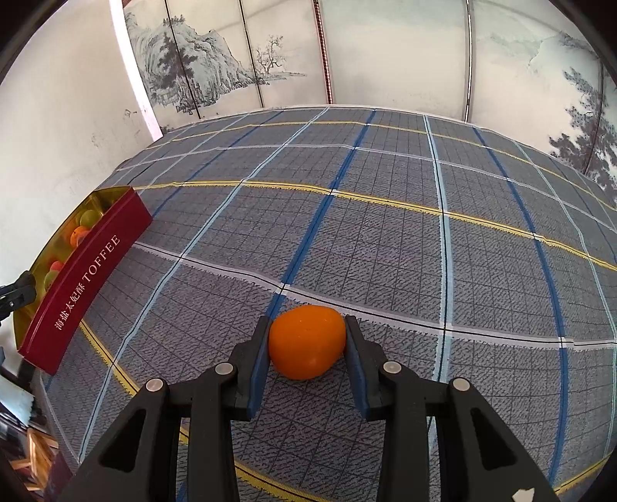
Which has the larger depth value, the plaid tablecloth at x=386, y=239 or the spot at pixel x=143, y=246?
Probably the spot at pixel x=143, y=246.
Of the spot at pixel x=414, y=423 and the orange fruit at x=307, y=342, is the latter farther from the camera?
Yes
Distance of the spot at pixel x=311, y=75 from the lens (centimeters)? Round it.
I'd estimate 71 centimeters.
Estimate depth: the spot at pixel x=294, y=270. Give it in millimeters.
Somewhere near 160 millimeters.
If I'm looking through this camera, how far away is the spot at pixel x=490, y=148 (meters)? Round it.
Maybe 0.27 meters.
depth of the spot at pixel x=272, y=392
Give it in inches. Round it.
About 4 inches from the camera.
